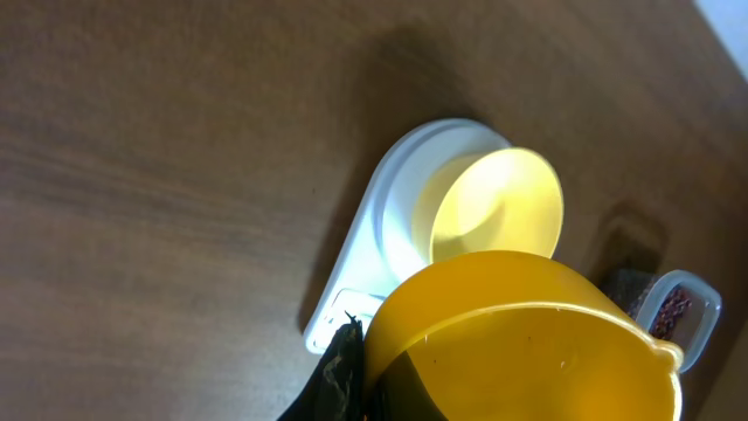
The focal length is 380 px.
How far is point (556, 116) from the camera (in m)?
0.380
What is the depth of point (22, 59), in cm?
20.1
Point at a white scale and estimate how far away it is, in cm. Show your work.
Pixel: (380, 261)
Opposite edges: (308, 348), (468, 120)
Size in the image = √((468 − 308)² + (348 − 120)²) = 279 px
Actual size ≈ 22.1 cm
Depth = focal length × actual size ÷ size in the image = 380 × 22.1 ÷ 279 = 30.1 cm
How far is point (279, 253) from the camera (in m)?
0.289
